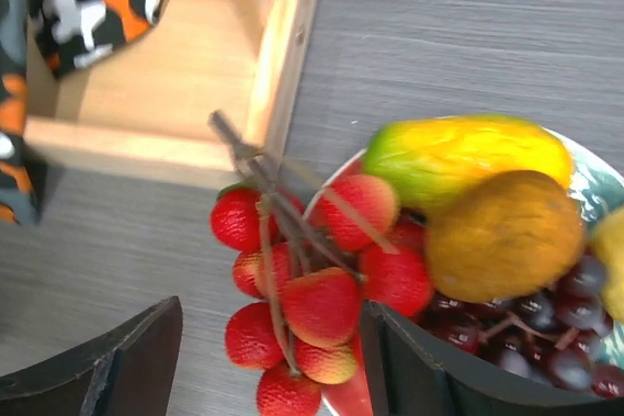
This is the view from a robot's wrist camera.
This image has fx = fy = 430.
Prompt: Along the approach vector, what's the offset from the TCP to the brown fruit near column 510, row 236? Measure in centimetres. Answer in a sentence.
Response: Looking down the gripper's axis, the fingertips are behind the brown fruit near column 510, row 236 by 3.9 centimetres.

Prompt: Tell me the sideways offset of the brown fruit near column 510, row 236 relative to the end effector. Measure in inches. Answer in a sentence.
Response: The left/right displacement of the brown fruit near column 510, row 236 relative to the tool tip is 3.9 inches to the right.

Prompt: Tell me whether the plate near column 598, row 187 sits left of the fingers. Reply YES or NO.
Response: NO

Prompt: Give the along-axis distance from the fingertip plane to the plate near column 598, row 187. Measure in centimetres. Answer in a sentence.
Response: The along-axis distance from the fingertips to the plate near column 598, row 187 works out to 11.0 centimetres.

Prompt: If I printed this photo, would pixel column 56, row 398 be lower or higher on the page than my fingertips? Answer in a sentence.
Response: Pixel column 56, row 398 is lower in the photo.

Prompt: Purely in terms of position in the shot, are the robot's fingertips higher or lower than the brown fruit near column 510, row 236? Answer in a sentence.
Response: In the shot, the robot's fingertips appear lower than the brown fruit near column 510, row 236.

